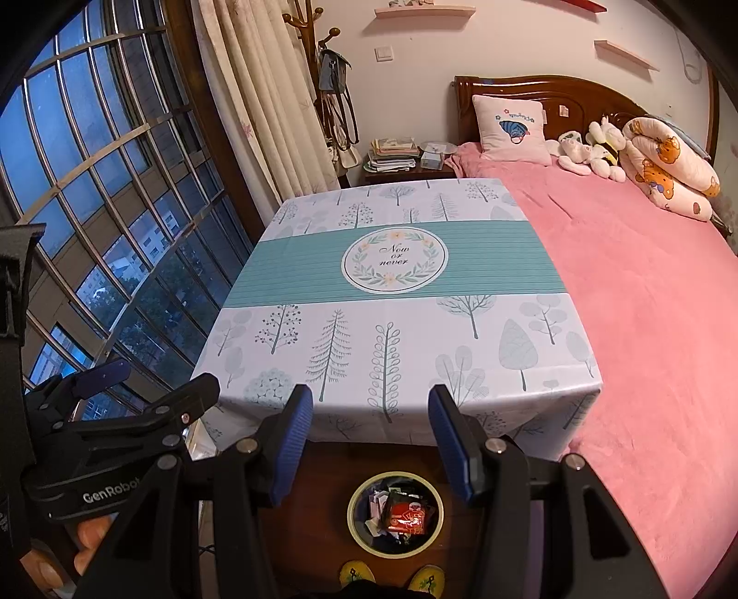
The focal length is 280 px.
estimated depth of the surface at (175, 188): 65.9 cm
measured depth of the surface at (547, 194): 84.0 cm
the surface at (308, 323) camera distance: 45.7 cm
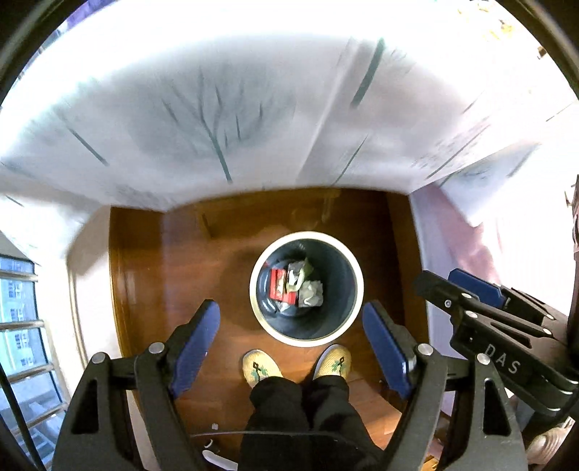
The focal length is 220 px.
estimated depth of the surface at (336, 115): 13.0 cm
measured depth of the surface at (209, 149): 14.6 cm
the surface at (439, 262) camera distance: 39.8 cm
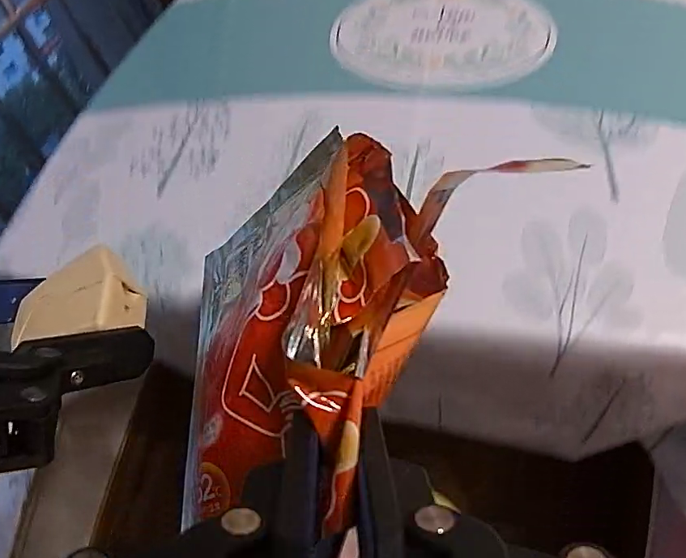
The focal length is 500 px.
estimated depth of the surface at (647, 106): 30.2 cm
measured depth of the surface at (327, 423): 11.1 cm
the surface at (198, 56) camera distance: 44.4 cm
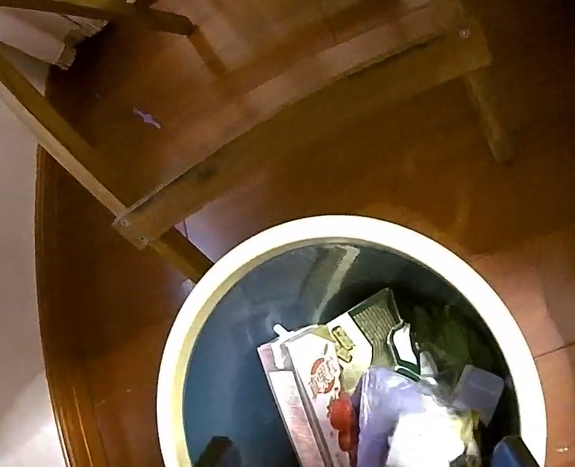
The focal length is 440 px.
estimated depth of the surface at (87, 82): 92.3 cm
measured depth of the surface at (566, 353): 35.3 cm
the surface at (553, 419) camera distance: 34.2 cm
